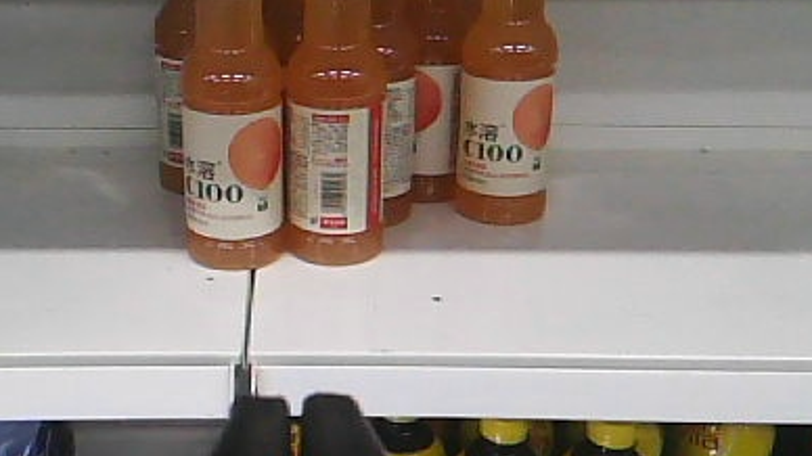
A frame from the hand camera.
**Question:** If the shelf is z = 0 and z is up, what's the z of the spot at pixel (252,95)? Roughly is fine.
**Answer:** Its height is 11 centimeters.

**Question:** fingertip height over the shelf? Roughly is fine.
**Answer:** The tips are 23 centimeters up.

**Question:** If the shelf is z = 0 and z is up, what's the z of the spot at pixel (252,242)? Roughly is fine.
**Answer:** Its height is 2 centimeters.

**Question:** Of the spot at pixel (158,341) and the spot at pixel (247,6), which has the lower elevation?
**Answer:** The spot at pixel (158,341) is lower.

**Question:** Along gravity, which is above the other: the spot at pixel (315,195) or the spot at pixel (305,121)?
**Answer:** The spot at pixel (305,121) is higher.

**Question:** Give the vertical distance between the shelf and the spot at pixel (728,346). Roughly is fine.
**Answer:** Its height is 0 centimeters.

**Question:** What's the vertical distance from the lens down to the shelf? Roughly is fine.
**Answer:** The camera is at 30 centimeters.

